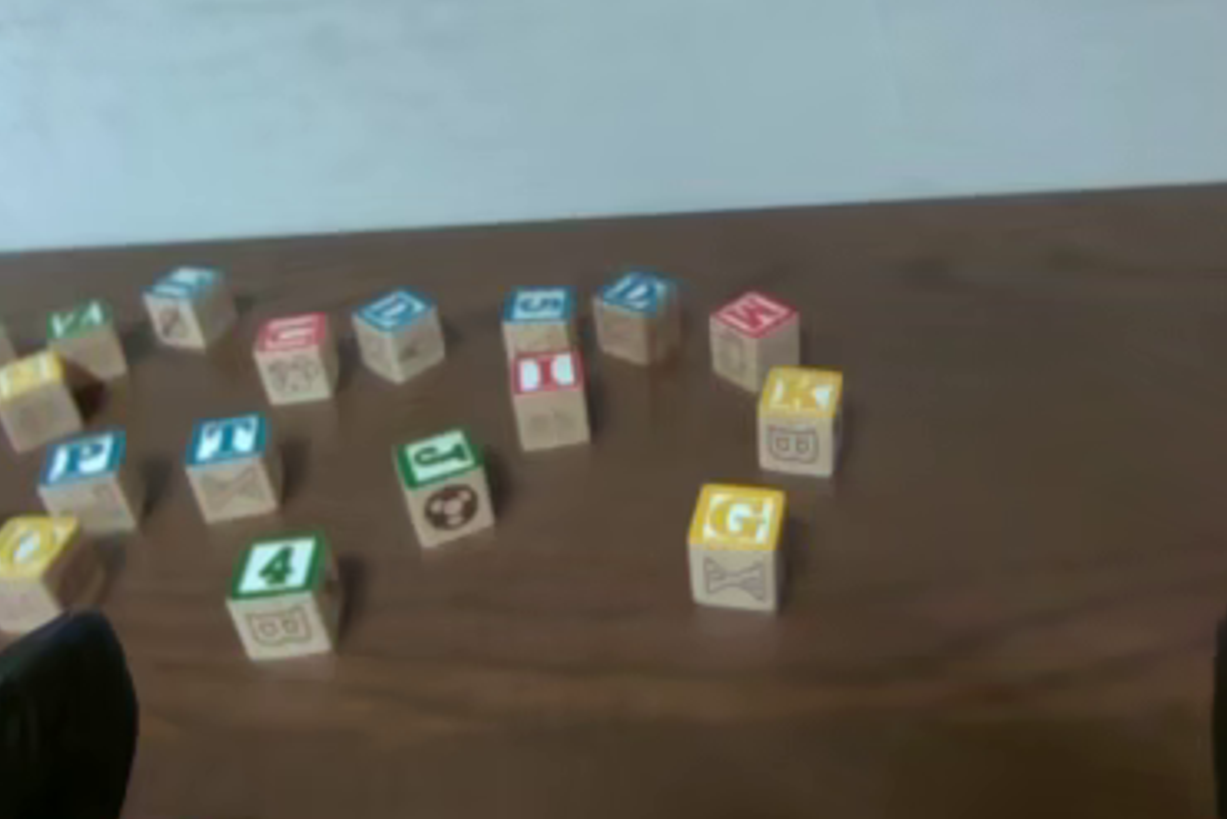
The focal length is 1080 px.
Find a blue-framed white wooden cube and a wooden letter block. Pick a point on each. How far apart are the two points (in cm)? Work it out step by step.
Blue-framed white wooden cube: pixel (233, 459), depth ≈ 42.3 cm
Wooden letter block: pixel (734, 542), depth ≈ 36.2 cm
Offset across the image ≈ 19.3 cm
Depth offset = 42.3 - 36.2 = 6.1 cm
Distance = sqrt(offset across the image^2 + depth offset^2) = sqrt(19.3^2 + 6.1^2) = 20.2 cm
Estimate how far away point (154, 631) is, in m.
0.390
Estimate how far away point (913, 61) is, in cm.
59.2
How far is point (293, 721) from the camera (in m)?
0.352
